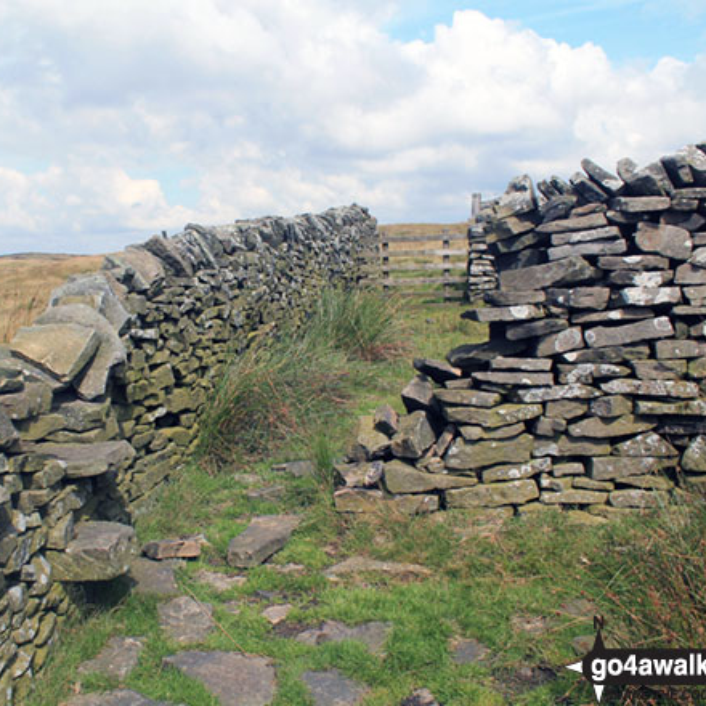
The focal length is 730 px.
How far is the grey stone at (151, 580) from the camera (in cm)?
496.1
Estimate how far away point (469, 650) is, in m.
3.84
